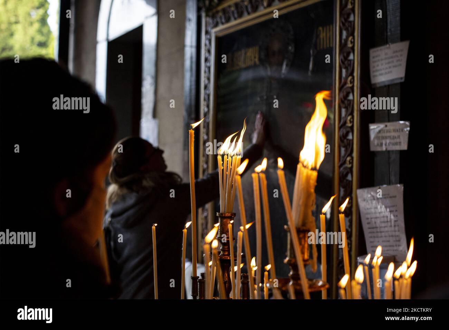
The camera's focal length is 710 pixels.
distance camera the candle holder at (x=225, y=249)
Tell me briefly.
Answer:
Approximately 1.43 metres.
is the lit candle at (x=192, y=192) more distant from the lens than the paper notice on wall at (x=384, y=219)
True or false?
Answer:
false
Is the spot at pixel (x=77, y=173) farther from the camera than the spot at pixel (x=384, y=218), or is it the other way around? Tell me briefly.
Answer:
Probably the spot at pixel (x=384, y=218).
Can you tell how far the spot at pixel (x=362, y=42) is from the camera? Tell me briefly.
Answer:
Approximately 2.59 metres.
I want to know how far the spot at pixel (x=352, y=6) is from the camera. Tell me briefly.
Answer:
Maybe 2.62 metres.
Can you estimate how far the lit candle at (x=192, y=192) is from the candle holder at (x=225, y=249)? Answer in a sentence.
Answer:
I'd say 0.18 metres.
